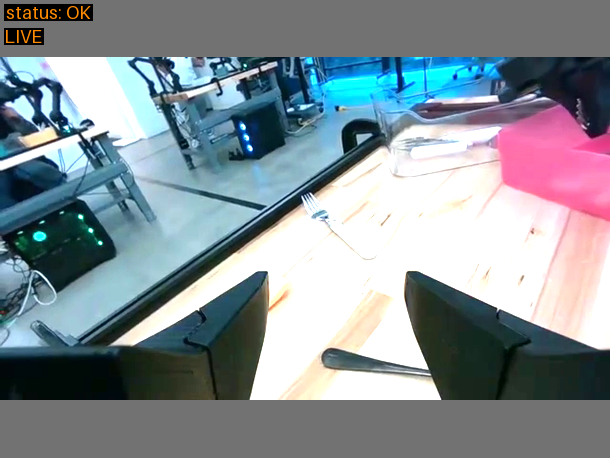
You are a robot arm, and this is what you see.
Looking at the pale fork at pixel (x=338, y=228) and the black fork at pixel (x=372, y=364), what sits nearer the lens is the black fork.
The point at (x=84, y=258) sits two hundred seventeen centimetres from the camera.
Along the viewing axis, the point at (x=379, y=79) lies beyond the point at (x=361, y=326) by four hundred twenty-five centimetres.
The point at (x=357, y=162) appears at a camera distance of fifty-six centimetres.
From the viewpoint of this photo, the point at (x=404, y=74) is four hundred eleven centimetres away.
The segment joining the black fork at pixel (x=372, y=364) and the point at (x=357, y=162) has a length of forty centimetres.
